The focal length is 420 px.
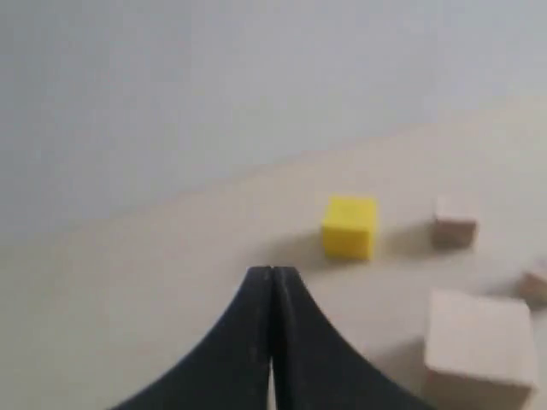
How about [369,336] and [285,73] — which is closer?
[369,336]

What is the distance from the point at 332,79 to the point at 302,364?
65.4cm

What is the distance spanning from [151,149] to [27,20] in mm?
232

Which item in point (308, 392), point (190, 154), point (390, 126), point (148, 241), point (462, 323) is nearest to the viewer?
point (308, 392)

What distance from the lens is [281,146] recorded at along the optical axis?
2.406 ft

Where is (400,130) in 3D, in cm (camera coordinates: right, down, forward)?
(22.4, -9.7, 73.2)

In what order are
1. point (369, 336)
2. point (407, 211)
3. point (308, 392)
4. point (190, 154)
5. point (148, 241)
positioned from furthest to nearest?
point (190, 154), point (148, 241), point (407, 211), point (369, 336), point (308, 392)

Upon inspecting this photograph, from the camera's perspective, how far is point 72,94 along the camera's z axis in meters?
0.573

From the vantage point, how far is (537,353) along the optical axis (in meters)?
0.397

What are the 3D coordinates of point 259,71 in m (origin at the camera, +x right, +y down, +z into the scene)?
(-0.019, -0.174, 0.639)

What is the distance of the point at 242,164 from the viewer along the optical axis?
0.729 m

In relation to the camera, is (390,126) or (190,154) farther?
(390,126)

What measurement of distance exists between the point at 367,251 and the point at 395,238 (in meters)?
0.050

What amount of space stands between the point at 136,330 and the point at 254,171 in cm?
31.6

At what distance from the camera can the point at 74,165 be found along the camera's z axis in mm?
634

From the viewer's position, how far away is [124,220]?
0.668 metres

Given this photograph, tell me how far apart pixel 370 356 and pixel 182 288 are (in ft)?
0.800

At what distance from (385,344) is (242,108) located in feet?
1.323

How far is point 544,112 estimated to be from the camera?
0.703m

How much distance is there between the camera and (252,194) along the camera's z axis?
66.3cm

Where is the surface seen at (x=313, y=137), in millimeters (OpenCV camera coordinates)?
(74, -85, 743)

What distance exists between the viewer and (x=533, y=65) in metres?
0.799

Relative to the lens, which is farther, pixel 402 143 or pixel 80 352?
pixel 402 143
